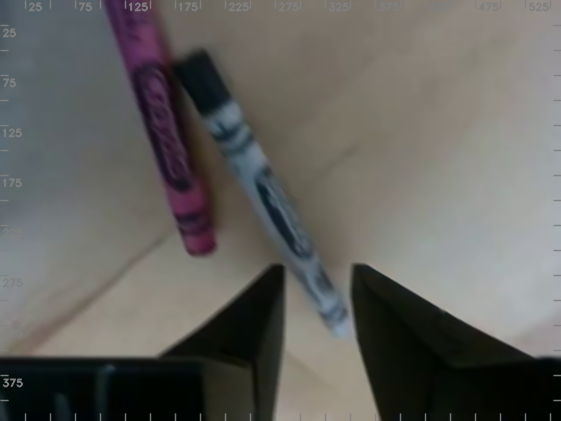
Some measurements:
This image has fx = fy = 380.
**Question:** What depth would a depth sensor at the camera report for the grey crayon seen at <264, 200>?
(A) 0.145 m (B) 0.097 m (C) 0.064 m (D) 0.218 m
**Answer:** (B) 0.097 m

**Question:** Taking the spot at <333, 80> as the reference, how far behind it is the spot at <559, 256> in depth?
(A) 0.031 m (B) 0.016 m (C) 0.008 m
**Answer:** (A) 0.031 m

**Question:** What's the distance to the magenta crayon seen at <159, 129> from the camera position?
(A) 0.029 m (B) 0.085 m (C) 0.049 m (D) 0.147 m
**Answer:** (B) 0.085 m

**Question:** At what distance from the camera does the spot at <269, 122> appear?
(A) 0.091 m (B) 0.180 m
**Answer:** (A) 0.091 m

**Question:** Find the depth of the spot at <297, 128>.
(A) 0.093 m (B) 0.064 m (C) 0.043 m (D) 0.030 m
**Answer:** (A) 0.093 m

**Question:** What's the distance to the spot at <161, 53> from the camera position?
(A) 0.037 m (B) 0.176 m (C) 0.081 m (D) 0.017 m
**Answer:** (C) 0.081 m

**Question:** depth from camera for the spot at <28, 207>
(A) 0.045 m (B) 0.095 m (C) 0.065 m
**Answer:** (B) 0.095 m

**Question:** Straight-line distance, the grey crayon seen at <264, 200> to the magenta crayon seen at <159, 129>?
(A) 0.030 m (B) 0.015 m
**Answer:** (A) 0.030 m

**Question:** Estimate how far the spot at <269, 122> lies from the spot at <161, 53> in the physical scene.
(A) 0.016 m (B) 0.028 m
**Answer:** (B) 0.028 m

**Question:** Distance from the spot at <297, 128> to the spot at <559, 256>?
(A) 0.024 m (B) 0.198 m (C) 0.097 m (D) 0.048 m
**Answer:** (C) 0.097 m

